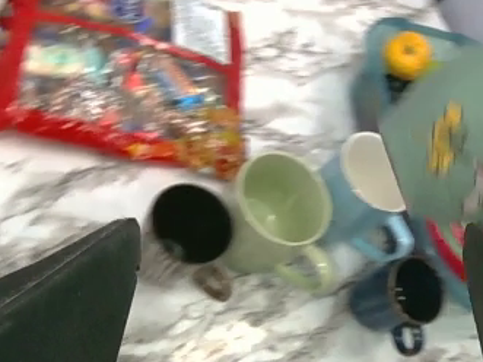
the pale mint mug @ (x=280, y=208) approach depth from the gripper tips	0.24 metres
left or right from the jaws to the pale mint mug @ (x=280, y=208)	left
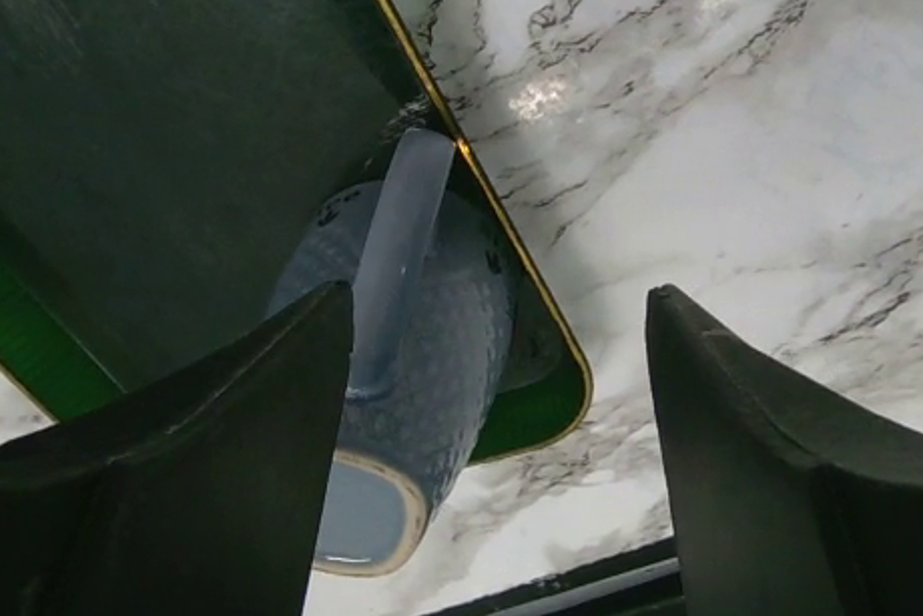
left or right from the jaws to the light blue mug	left
